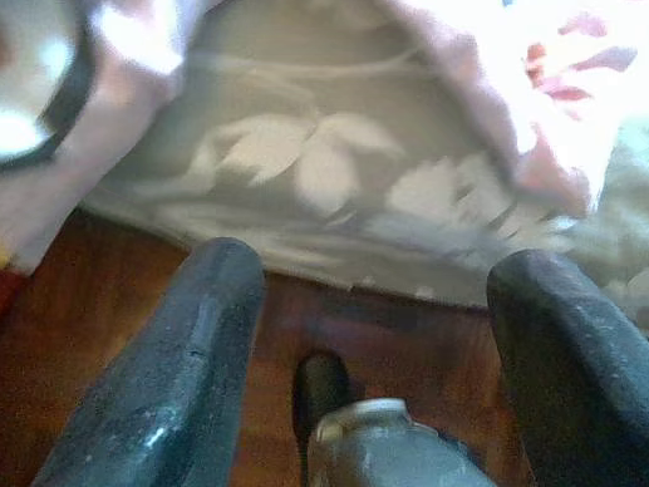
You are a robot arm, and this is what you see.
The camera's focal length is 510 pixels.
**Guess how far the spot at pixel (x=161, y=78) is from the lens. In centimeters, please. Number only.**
21.9

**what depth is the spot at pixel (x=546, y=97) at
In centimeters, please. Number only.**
23.1

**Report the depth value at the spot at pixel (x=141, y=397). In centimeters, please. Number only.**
5.8

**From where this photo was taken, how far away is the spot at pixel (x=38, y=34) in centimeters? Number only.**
18.6

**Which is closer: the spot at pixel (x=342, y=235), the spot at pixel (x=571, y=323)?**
spot at pixel (x=571, y=323)

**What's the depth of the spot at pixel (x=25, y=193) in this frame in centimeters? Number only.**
22.7

